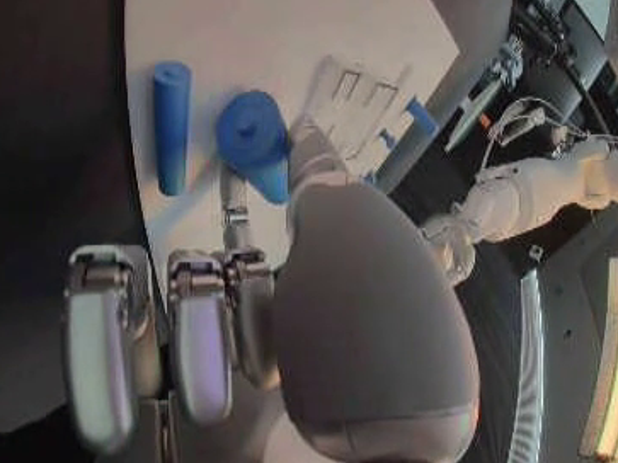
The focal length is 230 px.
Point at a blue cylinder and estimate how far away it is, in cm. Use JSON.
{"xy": [172, 79], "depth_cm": 6.6}
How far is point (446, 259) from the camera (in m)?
0.356
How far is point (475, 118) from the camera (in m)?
1.178
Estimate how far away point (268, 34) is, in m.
0.094
